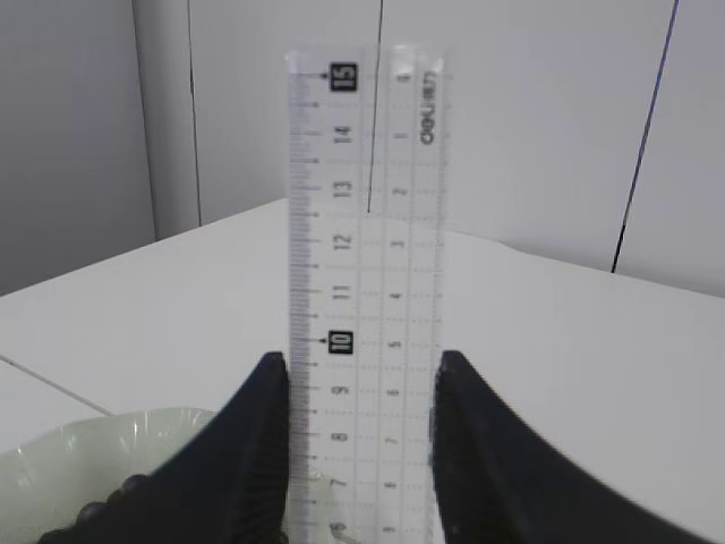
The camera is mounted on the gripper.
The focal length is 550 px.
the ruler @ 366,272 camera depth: 108 millimetres
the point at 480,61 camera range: 794 millimetres
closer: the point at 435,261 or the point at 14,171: The point at 435,261
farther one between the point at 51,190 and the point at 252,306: The point at 51,190
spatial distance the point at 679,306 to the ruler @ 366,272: 689 millimetres
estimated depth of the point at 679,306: 679 millimetres
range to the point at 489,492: 72 millimetres
